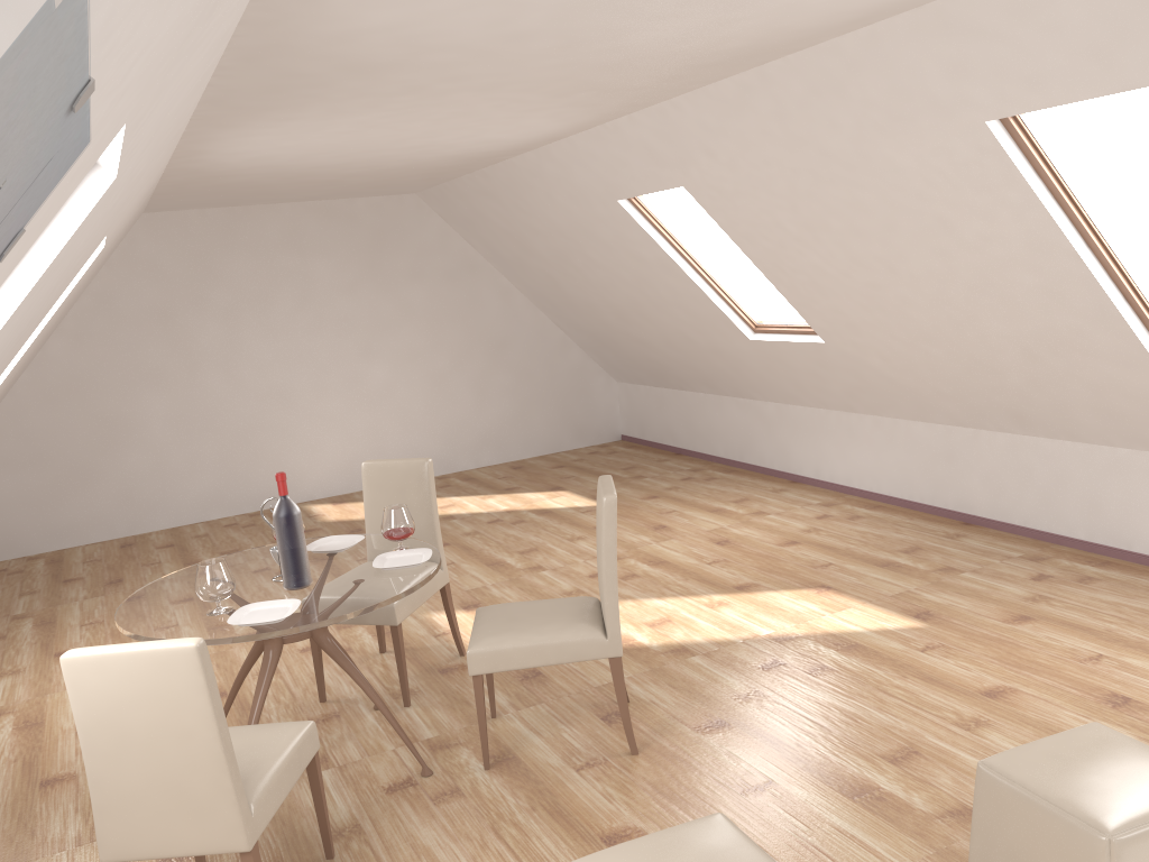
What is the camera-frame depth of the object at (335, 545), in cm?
420.0
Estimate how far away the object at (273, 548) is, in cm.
379.3
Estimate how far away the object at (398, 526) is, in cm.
403.6
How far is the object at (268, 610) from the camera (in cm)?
339.1
